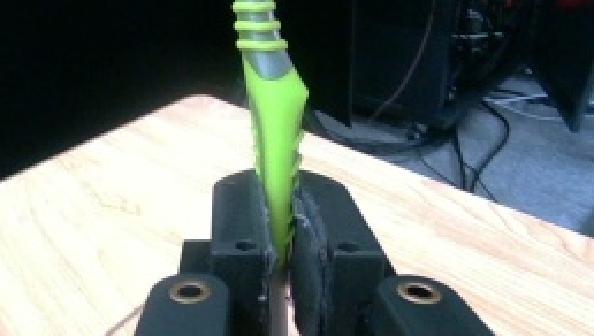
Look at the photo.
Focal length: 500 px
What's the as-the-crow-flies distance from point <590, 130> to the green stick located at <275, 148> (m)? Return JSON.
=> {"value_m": 1.827}
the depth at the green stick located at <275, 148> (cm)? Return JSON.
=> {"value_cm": 9.6}
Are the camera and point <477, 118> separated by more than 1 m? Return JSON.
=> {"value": true}
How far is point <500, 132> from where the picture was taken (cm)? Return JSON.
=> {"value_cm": 169.5}
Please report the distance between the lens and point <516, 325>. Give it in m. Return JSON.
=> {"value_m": 0.311}
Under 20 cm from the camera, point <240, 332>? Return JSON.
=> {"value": true}
